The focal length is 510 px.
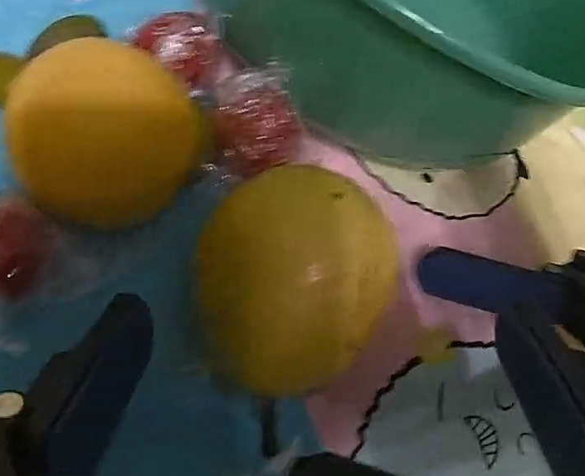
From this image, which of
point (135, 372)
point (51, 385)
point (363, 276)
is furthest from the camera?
point (363, 276)

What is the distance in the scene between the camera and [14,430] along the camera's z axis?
71mm

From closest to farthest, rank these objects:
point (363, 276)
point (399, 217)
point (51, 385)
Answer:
1. point (51, 385)
2. point (363, 276)
3. point (399, 217)

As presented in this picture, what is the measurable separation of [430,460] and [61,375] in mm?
120

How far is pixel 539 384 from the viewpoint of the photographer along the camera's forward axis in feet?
0.276

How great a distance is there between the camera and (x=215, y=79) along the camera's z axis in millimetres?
164

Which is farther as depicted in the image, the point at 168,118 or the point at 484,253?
the point at 484,253

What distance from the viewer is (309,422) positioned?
14.5cm

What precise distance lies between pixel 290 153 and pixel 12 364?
11.2 centimetres

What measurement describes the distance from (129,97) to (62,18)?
7.1cm

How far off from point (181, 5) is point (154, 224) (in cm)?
10.6

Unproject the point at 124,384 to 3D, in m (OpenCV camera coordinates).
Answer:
(-0.035, 0.031, 0.099)

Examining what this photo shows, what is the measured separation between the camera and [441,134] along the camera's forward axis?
0.551ft

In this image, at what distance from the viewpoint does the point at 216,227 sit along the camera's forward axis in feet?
0.419

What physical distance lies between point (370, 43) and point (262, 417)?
0.359ft

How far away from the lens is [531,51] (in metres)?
0.245

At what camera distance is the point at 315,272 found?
119mm

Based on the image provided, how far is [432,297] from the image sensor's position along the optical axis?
181mm

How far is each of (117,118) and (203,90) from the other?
0.048 meters

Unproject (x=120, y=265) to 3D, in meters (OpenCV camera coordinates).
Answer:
(-0.051, 0.009, 0.146)

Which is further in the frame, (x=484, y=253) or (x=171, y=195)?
(x=484, y=253)

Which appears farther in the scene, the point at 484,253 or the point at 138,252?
the point at 484,253

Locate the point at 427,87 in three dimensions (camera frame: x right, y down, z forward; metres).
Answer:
(0.040, -0.044, 0.142)
